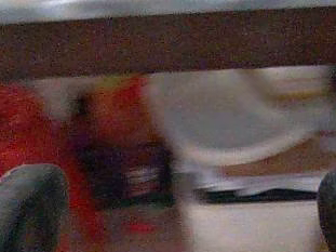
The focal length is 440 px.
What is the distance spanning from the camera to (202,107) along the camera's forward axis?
0.99 meters

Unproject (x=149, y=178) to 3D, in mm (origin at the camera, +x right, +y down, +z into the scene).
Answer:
(-48, 131, 1104)

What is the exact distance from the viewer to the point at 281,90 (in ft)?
3.34

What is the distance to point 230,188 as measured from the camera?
0.85 m

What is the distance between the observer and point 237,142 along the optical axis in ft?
2.96

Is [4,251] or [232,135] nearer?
[4,251]

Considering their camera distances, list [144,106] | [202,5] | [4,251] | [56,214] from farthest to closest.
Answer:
[144,106], [202,5], [56,214], [4,251]

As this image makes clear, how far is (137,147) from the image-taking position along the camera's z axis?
1.04m

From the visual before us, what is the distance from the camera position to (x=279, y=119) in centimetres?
93.9

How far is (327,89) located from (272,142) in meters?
0.23

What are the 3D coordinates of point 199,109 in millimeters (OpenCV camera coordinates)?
(68, -35, 988)

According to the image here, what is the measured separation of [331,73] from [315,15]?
0.64m

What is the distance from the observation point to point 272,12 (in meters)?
0.41

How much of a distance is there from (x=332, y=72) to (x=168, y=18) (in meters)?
0.71

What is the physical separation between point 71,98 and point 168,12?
668mm

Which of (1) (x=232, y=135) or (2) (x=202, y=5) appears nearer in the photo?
(2) (x=202, y=5)

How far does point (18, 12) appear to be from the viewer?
0.41 m

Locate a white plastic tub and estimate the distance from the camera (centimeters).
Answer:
(246, 208), 86.9 centimeters
